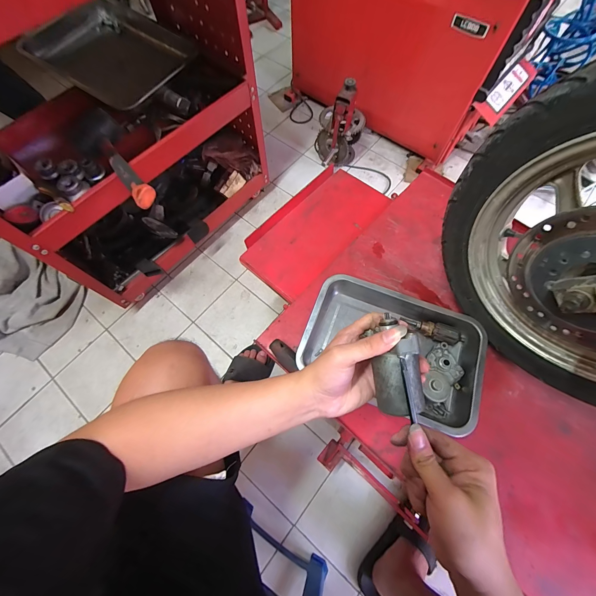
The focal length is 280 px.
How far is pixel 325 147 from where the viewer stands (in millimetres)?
1099

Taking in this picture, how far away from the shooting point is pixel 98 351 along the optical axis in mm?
866

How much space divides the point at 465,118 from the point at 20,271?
1.551 metres

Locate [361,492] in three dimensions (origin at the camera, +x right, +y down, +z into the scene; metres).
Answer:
(0.163, 0.502, 0.717)

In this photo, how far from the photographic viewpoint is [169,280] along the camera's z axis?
0.968 meters

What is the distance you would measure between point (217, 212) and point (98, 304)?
500mm

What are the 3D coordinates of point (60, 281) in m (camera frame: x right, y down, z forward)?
(-0.773, -0.053, 0.903)

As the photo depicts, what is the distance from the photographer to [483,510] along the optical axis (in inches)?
9.03

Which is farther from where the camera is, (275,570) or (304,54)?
(304,54)

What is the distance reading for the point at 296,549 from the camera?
66.8 cm

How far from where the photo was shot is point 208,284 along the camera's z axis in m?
0.945

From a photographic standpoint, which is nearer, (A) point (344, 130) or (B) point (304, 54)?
(A) point (344, 130)

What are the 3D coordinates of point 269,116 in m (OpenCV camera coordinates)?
(-0.127, -0.812, 1.238)

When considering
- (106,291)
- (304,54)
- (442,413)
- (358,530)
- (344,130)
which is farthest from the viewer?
(304,54)

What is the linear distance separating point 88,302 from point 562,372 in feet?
3.960

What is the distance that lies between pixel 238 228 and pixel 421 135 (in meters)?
0.838

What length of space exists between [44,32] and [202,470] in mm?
1033

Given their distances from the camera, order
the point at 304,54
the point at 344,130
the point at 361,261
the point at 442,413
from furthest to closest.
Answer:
the point at 304,54
the point at 344,130
the point at 361,261
the point at 442,413

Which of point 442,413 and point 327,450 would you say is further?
point 327,450

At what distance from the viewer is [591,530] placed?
0.423 metres

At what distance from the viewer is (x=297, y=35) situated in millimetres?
1113

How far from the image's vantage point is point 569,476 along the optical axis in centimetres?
45.3

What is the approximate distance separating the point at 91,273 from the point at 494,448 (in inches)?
41.90
